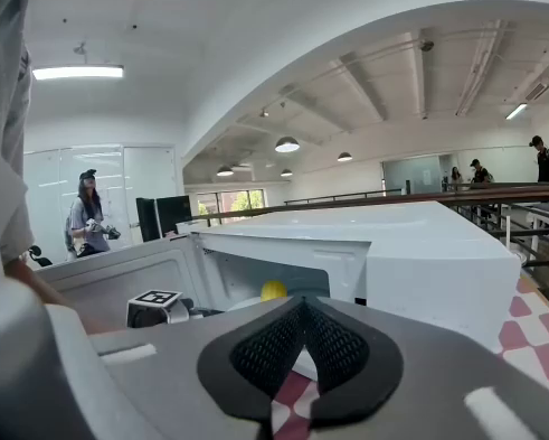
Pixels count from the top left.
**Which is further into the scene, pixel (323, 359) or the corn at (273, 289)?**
The corn at (273, 289)

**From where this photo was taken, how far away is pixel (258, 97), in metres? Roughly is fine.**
Approx. 1.51 metres

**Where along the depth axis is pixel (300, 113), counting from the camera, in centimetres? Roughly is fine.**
Approx. 388 centimetres

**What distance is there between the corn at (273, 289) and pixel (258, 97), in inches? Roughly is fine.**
Approx. 72 inches

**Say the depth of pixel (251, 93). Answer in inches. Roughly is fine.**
Approx. 57 inches

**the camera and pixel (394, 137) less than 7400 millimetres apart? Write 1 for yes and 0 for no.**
1

